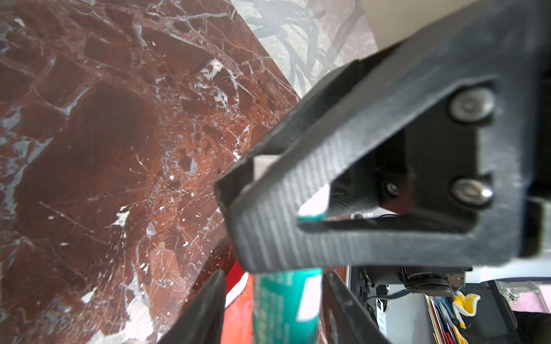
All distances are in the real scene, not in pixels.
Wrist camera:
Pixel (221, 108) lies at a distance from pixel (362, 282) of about 366 millimeters.
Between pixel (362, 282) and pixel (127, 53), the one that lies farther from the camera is pixel (362, 282).
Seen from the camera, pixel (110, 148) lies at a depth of 166 millimeters.
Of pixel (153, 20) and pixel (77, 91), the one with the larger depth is pixel (153, 20).
